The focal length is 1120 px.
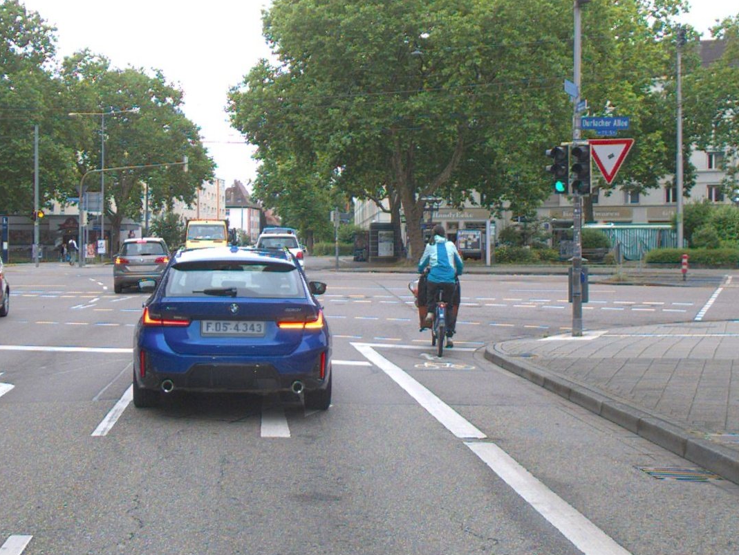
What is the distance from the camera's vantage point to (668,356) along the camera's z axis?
14326 mm

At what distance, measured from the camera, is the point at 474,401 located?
37.2ft

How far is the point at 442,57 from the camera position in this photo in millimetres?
67501

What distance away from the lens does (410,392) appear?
11706 mm

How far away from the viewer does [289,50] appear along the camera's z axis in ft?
208

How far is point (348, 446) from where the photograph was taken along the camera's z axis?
853 cm

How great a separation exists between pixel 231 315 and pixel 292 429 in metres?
1.03

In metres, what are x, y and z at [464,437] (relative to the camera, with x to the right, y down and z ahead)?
(0.75, 1.22, 9.07)

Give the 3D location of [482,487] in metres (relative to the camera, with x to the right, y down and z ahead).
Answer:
(0.72, 1.29, 7.31)

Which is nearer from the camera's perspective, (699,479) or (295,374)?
(699,479)

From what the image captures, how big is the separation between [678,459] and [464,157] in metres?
66.1

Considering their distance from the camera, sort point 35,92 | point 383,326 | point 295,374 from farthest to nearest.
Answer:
point 35,92 → point 383,326 → point 295,374

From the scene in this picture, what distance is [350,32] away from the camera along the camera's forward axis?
59.2m

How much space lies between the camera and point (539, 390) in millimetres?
12136

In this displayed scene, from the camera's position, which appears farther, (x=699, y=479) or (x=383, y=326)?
(x=383, y=326)

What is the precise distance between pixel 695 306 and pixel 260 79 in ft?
141

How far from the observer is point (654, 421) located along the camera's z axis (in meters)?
9.52

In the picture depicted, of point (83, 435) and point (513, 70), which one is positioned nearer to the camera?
point (83, 435)

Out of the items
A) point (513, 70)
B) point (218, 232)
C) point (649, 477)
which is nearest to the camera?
point (649, 477)

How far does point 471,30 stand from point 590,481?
51861 millimetres

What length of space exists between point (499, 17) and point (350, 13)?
25.5 ft

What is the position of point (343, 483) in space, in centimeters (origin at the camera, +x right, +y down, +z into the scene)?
(-17, 127, 732)

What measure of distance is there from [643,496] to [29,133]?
7576 centimetres
